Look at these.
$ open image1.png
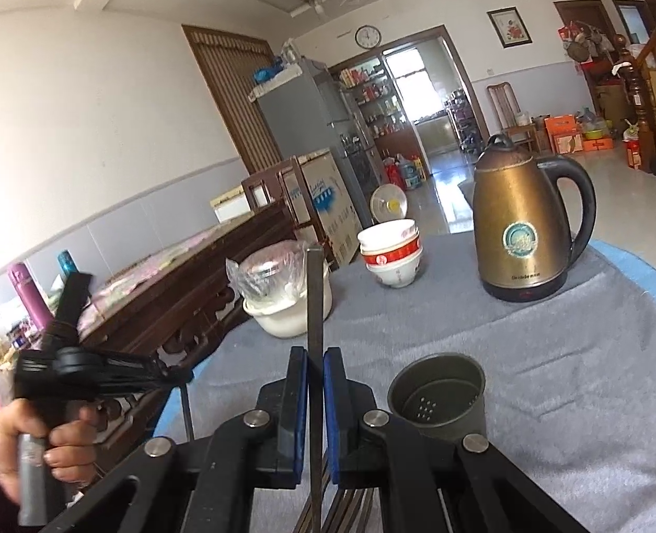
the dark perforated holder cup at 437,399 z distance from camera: 0.25 m
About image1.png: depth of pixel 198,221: 1.99 m
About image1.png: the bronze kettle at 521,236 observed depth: 0.38 m
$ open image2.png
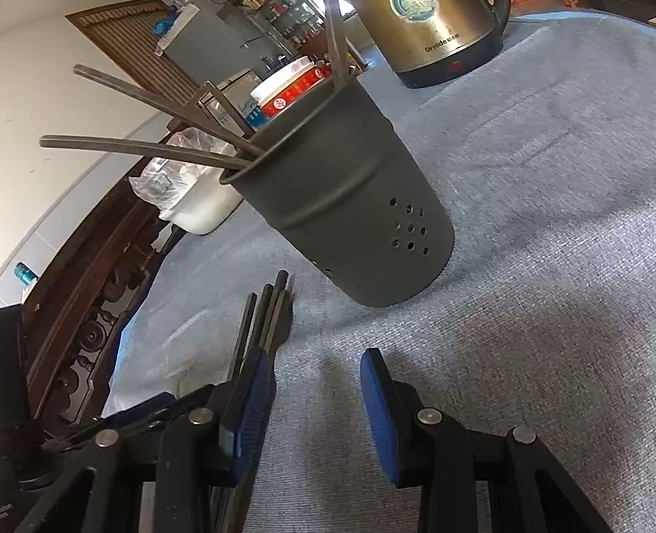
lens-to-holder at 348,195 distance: 0.12 m
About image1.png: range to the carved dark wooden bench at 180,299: 0.64 m
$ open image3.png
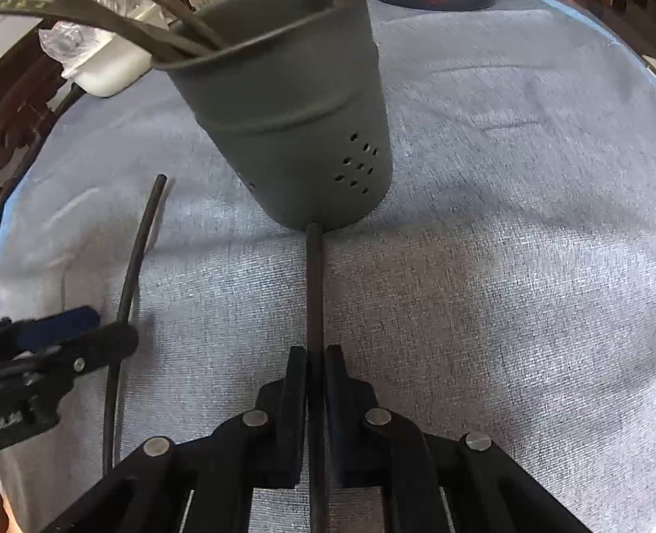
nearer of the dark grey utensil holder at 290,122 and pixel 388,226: The dark grey utensil holder at 290,122
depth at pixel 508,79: 0.18 m
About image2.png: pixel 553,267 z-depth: 0.11 m
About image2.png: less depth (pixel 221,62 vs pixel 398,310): Pixel 398,310
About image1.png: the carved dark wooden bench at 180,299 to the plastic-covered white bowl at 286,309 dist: 0.26 m
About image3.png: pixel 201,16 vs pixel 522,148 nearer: Pixel 201,16
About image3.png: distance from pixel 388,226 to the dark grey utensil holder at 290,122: 0.07 m
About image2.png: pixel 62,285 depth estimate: 0.43 m
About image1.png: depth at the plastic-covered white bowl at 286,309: 0.55 m
